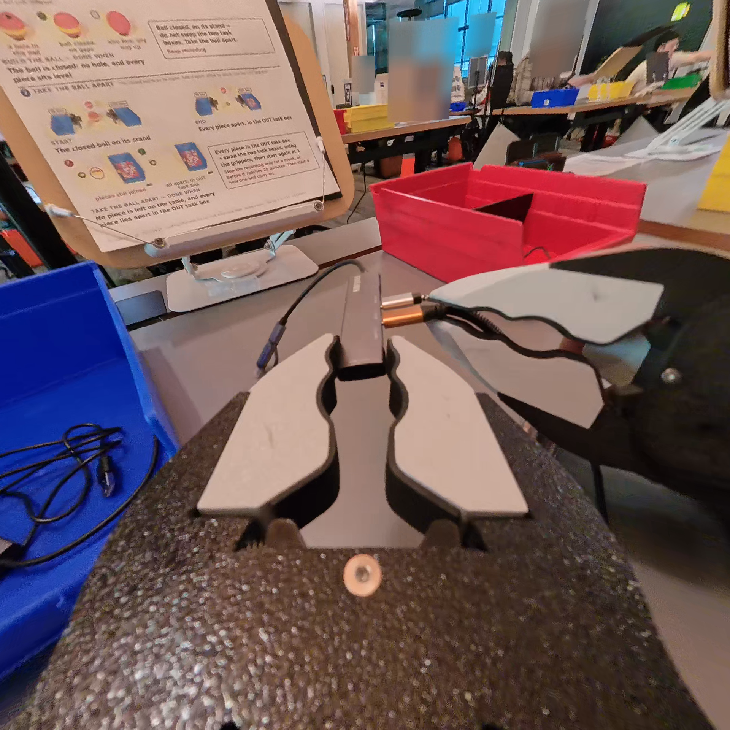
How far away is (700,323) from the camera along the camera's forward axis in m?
0.113

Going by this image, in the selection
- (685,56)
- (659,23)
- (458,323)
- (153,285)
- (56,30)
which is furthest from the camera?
(659,23)

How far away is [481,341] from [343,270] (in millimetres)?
379

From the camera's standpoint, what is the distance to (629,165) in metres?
0.804

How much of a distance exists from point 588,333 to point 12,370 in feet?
1.544

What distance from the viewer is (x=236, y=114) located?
35.6 centimetres

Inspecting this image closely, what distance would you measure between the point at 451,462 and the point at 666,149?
1342 mm

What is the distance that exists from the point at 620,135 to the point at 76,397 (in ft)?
15.537

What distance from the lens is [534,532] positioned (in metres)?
0.059

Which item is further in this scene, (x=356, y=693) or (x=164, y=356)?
(x=164, y=356)

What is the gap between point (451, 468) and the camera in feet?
0.231

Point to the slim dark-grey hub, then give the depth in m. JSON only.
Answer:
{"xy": [362, 320], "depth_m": 0.154}

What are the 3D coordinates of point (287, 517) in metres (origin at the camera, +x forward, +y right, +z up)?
(0.066, -0.017, -0.033)

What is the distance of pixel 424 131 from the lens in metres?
1.902

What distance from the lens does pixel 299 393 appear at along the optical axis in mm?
93

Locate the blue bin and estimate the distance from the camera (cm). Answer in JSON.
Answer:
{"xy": [79, 355], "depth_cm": 32.6}

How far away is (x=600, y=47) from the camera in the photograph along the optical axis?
488.4 cm

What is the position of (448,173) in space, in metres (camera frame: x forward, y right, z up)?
(0.528, 0.143, 0.331)

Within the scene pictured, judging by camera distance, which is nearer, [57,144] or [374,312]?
[374,312]

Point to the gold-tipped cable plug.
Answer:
(403,317)
